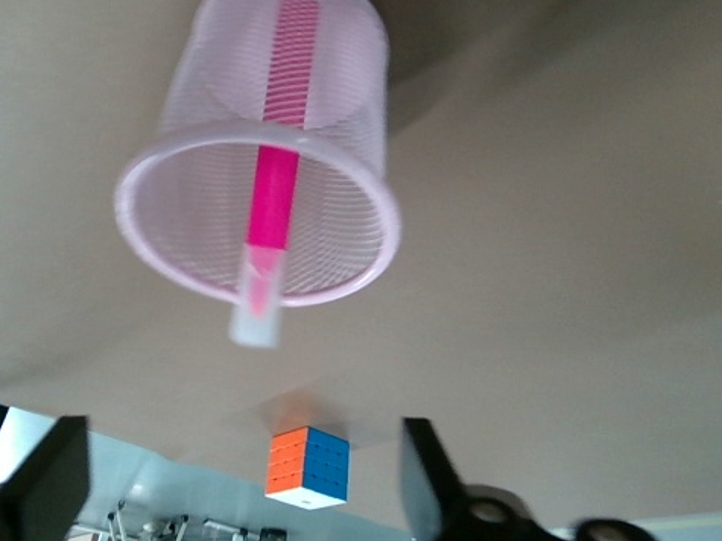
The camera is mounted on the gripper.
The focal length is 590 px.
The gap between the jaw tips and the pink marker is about 11.0 cm.
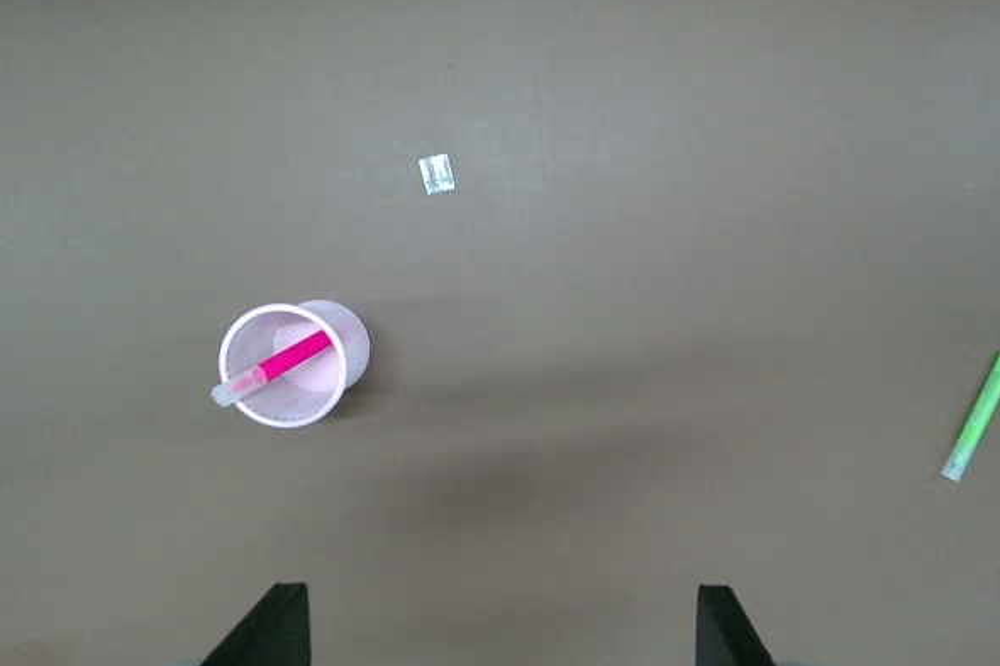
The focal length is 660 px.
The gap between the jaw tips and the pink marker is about 36.4 cm.
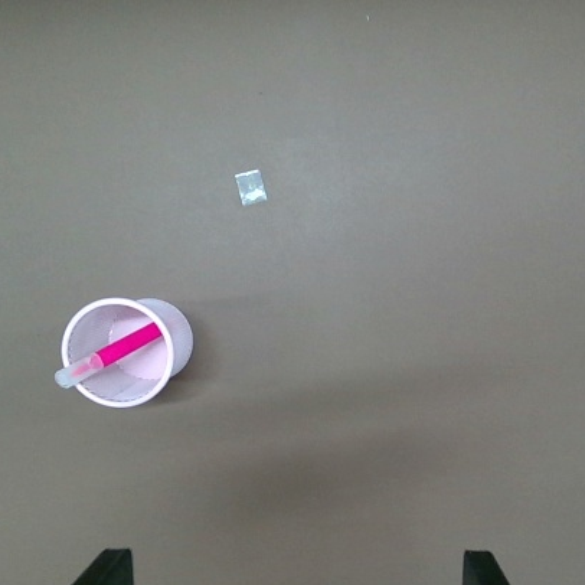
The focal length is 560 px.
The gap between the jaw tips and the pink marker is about 34.9 cm.
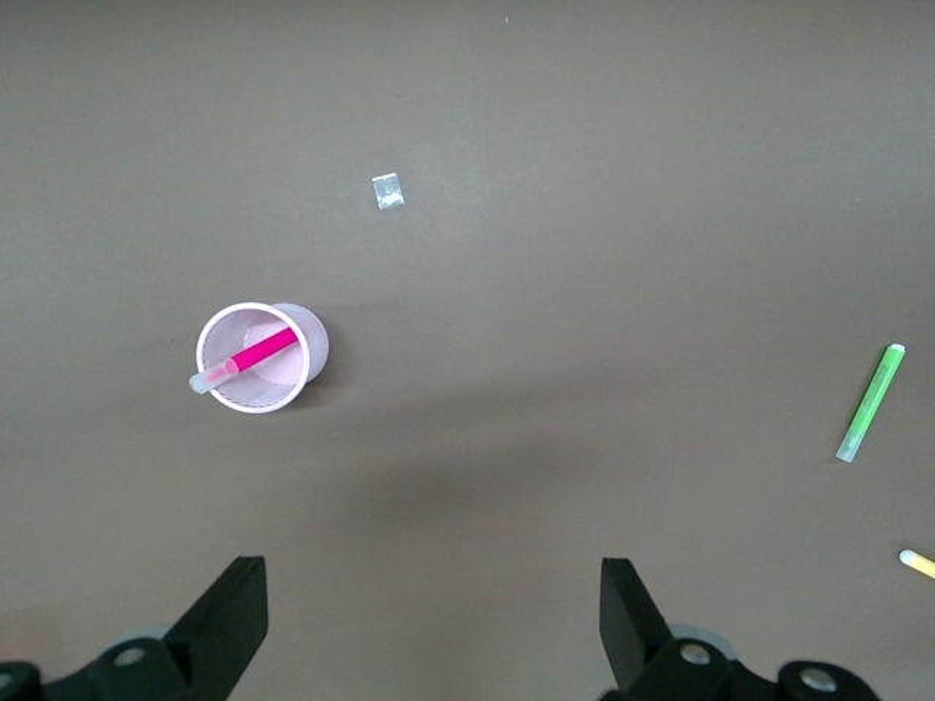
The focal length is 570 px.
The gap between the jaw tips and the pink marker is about 35.3 cm.
